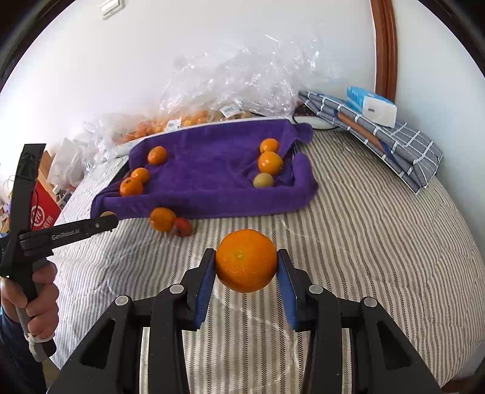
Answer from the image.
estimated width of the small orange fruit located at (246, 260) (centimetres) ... 3.7
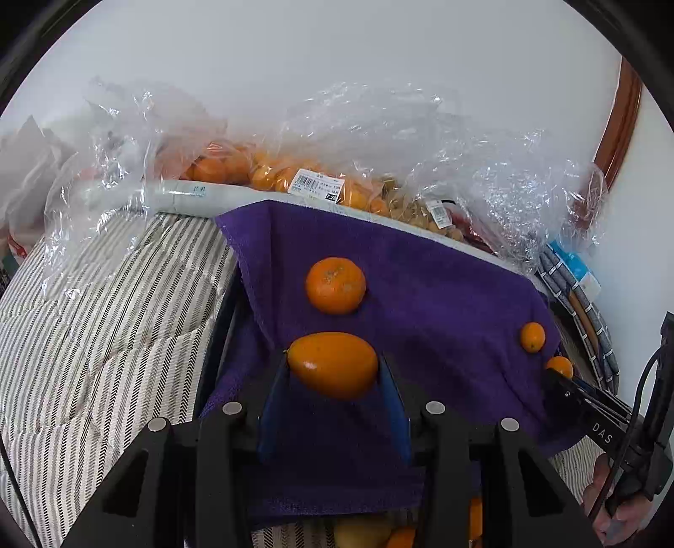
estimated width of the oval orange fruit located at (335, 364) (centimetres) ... 4.0
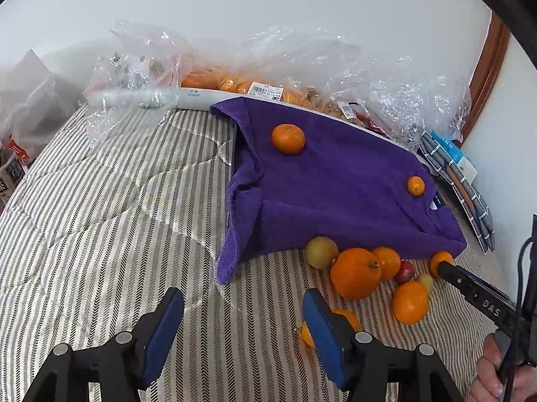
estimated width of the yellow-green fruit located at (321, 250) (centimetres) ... 2.4
